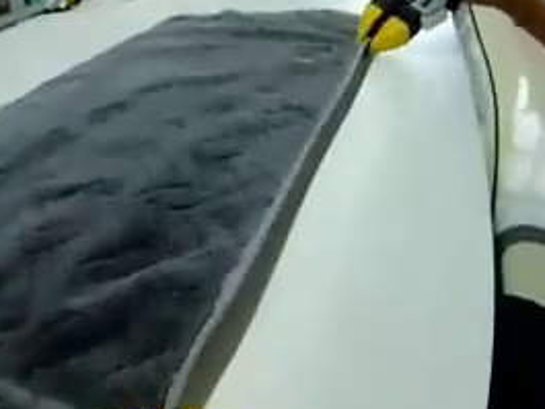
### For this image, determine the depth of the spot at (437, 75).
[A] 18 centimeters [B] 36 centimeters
[B] 36 centimeters

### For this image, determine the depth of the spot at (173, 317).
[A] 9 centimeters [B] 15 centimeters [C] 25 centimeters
[B] 15 centimeters

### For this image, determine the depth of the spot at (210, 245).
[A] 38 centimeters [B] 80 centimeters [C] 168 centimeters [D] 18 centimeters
[D] 18 centimeters

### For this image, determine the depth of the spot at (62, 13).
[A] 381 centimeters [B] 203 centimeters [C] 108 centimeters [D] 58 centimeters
[C] 108 centimeters

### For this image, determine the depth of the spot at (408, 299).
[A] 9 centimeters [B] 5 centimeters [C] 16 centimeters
[C] 16 centimeters

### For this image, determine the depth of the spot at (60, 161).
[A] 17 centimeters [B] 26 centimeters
[B] 26 centimeters

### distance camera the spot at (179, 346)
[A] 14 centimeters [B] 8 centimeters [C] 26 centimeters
[A] 14 centimeters

